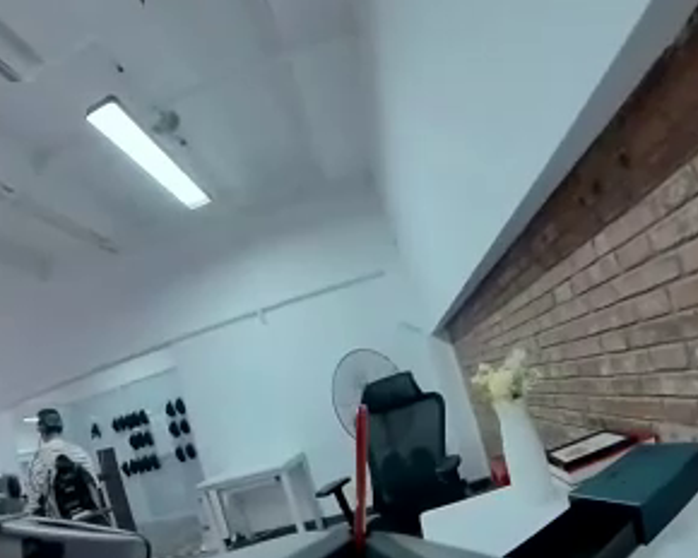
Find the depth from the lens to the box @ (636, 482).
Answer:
Its depth is about 0.422 m.
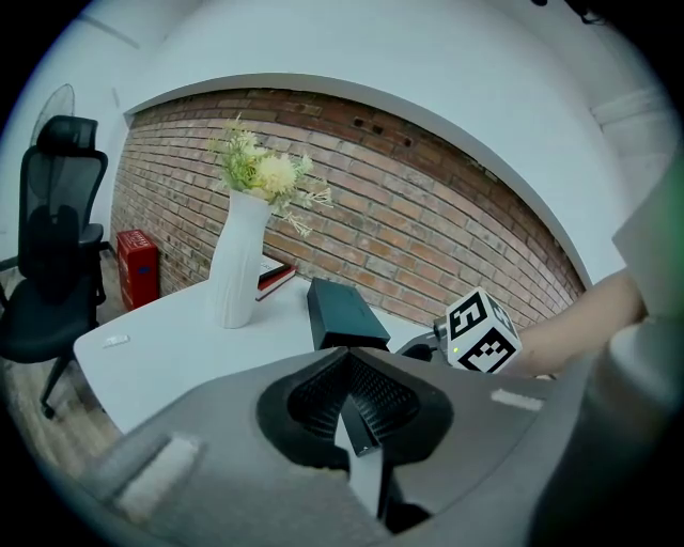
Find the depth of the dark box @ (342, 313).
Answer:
Its depth is about 0.356 m.
